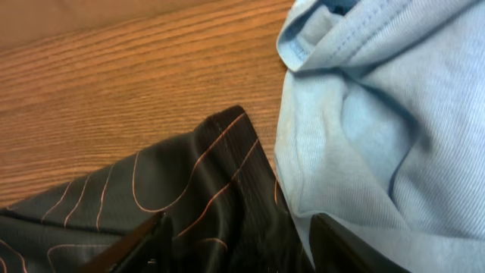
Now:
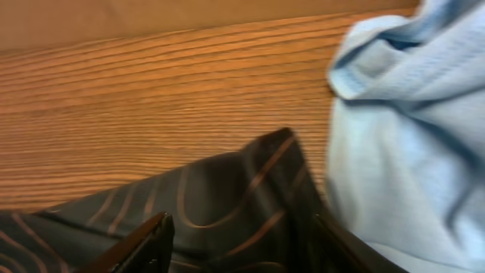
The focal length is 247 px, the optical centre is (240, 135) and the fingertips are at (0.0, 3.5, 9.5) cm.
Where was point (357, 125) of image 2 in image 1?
[304, 97]
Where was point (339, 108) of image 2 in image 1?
[288, 81]
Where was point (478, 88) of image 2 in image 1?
[411, 45]
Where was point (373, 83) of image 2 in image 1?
[313, 50]
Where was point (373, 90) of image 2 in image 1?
[313, 58]
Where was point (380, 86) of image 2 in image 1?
[318, 53]
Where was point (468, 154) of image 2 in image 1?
[407, 115]
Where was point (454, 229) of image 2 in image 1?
[394, 192]
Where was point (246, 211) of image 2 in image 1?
[193, 191]
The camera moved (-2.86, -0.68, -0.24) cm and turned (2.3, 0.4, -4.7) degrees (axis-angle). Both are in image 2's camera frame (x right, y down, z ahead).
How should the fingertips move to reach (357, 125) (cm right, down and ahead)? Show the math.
Match in image 1: (304, 97)
Lens distortion: small
Corrected for the turn = (304, 97) rotated by (-2.3, -0.4, 4.7) degrees = (304, 112)
Parallax in x = 304 − 357 = -53 px
Pixels from centre = 304 − 240 = 64 px
Depth = (focal length × move right − pixels from centre × move ahead) / parallax = (247 × (-2.86) − 64 × (-0.24)) / (-53) = (-706.42 − (-15.36)) / (-53) = -691.06 / (-53) = 13.0 cm
Right of the camera = (x − centre x) × depth / focal length = (357 − 240) × 13.0 / 247 = 6.2 cm
Down from the camera = (y − centre y) × depth / focal length = (125 − 135) × 13.0 / 247 = -0.5 cm
From the fingertips = (right, down, depth) − fingertips = (6.2, -0.5, 13.0) − (0.0, 3.5, 9.5) = (6.2, -4.0, 3.5) cm
Between the fingers? no
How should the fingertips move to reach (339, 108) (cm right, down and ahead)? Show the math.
Match in image 1: (288, 81)
Lens distortion: small
Corrected for the turn = (288, 81) rotated by (-2.3, -0.4, 4.7) degrees = (290, 95)
Parallax in x = 290 − 339 = -49 px
Pixels from centre = 290 − 240 = 50 px
Depth = (focal length × move right − pixels from centre × move ahead) / parallax = (247 × (-2.86) − 50 × (-0.24)) / (-49) = (-706.42 − (-12)) / (-49) = -694.42 / (-49) = 14.2 cm
Right of the camera = (x − centre x) × depth / focal length = (339 − 240) × 14.2 / 247 = 5.7 cm
Down from the camera = (y − centre y) × depth / focal length = (108 − 135) × 14.2 / 247 = -1.6 cm
From the fingertips = (right, down, depth) − fingertips = (5.7, -1.6, 14.2) − (0.0, 3.5, 9.5) = (5.7, -5.1, 4.7) cm
Between the fingers? no
